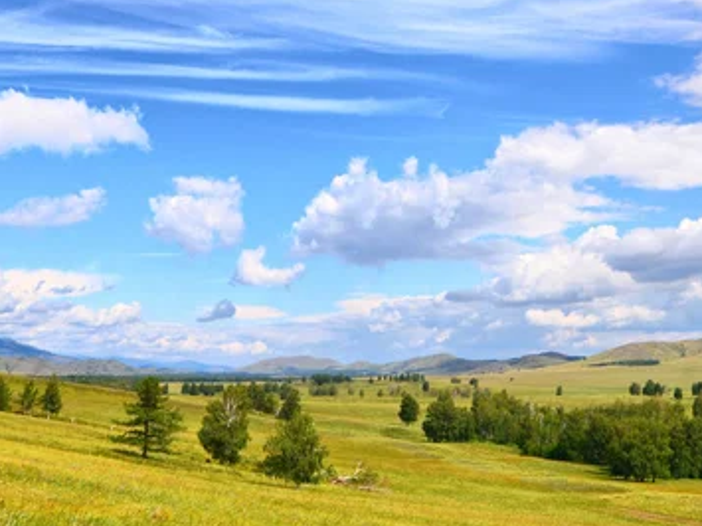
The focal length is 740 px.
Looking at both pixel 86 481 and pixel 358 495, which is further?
pixel 358 495

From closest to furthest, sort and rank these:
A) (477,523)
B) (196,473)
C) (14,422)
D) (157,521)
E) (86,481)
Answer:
(157,521) → (86,481) → (477,523) → (196,473) → (14,422)

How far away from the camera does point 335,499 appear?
5565 centimetres

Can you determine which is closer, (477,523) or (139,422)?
(477,523)

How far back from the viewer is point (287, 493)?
181ft

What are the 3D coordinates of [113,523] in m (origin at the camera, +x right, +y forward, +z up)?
(-5.91, 18.62, -6.44)

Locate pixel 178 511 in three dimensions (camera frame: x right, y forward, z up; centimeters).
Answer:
(-598, 2597, -857)

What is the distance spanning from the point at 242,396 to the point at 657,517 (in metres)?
43.8

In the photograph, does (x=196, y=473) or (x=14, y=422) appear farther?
(x=14, y=422)

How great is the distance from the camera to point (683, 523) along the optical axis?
72275 millimetres

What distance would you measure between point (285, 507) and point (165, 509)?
18716mm

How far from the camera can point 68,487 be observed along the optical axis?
30.9 meters

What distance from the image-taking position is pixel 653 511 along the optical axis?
80073 mm

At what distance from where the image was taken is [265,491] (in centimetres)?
5450

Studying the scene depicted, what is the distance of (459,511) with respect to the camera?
5834 centimetres

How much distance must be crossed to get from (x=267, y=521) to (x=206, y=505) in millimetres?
3733

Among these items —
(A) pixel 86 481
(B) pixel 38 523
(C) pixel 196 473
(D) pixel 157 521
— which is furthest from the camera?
(C) pixel 196 473

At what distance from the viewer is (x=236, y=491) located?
161 ft

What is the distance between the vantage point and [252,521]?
27340mm

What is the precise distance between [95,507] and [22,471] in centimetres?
1276

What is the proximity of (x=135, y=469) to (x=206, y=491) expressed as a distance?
26.2 feet

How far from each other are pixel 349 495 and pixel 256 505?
2656 centimetres

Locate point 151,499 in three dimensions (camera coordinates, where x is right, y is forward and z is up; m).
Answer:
(-8.22, 30.72, -9.67)
